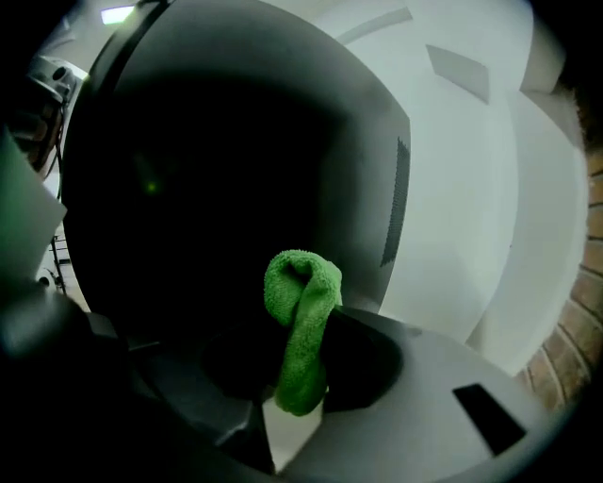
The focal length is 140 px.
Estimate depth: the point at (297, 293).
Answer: 3.4 in
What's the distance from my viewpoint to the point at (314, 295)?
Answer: 3.1 in
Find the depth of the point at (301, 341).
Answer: 2.8 in
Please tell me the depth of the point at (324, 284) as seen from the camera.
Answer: 3.0 in
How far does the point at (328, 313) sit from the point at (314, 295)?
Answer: 0.5 in
